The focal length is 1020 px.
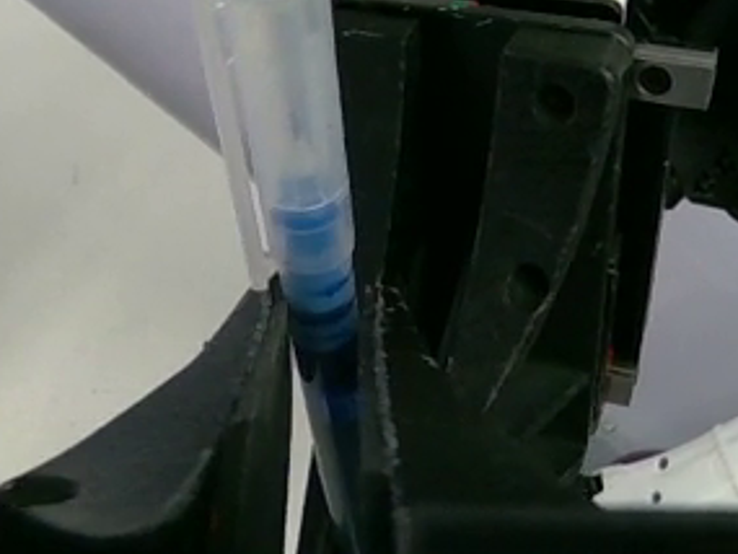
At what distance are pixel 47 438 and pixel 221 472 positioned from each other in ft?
1.719

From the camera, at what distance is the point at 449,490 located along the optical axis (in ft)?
0.256

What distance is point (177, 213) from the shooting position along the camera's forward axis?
741mm

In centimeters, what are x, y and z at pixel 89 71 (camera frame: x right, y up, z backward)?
(-21.6, 16.0, -77.3)

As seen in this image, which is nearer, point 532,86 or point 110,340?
point 532,86

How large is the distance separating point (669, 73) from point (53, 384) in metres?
0.485

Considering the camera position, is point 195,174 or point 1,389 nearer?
point 1,389

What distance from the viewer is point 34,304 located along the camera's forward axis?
0.619 m

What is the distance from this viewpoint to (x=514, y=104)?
176 millimetres

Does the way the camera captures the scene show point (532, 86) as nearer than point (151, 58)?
Yes

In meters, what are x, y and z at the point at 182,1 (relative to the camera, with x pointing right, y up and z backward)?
(-0.150, 0.223, -0.802)

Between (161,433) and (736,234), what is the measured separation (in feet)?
2.545

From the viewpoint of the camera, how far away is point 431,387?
103mm

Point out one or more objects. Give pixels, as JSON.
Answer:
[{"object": "clear pen cap", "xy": [255, 89]}]

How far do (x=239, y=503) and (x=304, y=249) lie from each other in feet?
0.182

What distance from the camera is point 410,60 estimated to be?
0.184 meters

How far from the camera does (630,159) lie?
0.680ft

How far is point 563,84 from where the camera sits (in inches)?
6.77
